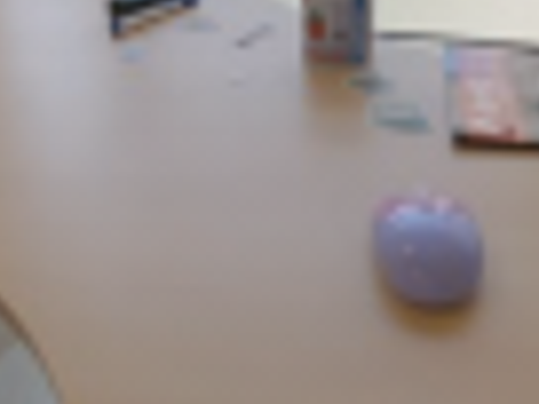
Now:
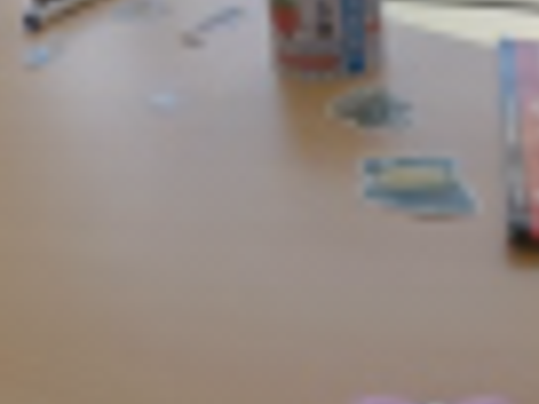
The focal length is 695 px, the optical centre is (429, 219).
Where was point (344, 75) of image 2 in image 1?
[352, 64]
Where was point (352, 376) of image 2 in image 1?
[379, 192]
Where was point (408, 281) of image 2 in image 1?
[401, 158]
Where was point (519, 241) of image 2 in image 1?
[459, 142]
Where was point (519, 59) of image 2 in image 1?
[456, 58]
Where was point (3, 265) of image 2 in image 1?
[161, 157]
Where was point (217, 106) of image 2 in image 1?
[274, 82]
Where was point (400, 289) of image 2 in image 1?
[398, 161]
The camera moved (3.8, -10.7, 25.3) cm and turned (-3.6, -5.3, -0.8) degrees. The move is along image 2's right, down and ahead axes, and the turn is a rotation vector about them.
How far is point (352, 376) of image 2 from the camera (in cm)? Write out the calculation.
Match in image 1: (379, 192)
Lens distortion: small
Without the rotation = (379, 192) rotated by (3.6, 5.3, 0.8) degrees = (444, 148)
Shift in y = 148 - 376 = -228 px
Pixels from centre = 148 - 219 = -71 px
Depth = (focal length * move down - pixels from centre * move ahead) / shift = (695 * (-10.7) - (-71) * 25.3) / (-228) = (-7436.5 - (-1796.3)) / (-228) = -5640.2 / (-228) = 24.7 cm
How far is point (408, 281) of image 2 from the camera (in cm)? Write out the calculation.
Match in image 1: (401, 158)
Lens distortion: small
Without the rotation = (401, 158) rotated by (3.6, 5.3, 0.8) degrees = (467, 114)
Shift in y = 114 - 281 = -167 px
Pixels from centre = 114 - 219 = -105 px
Depth = (focal length * move down - pixels from centre * move ahead) / shift = (695 * (-10.7) - (-105) * 25.3) / (-167) = (-7436.5 - (-2656.5)) / (-167) = -4780 / (-167) = 28.6 cm
